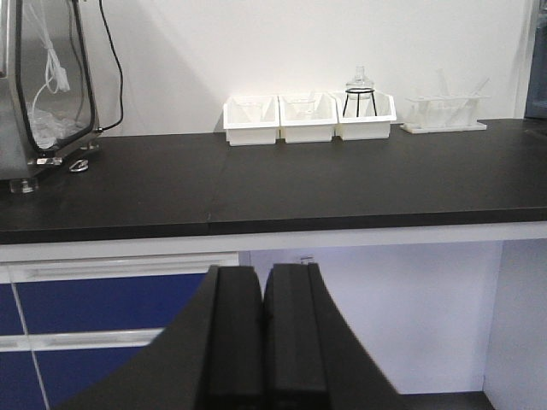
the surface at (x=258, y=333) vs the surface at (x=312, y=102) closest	the surface at (x=258, y=333)
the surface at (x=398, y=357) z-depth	4 ft
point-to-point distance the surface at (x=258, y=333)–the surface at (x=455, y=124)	4 ft
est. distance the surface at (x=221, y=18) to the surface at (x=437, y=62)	2 ft
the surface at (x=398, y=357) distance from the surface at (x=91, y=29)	4 ft
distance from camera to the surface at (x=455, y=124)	4 ft
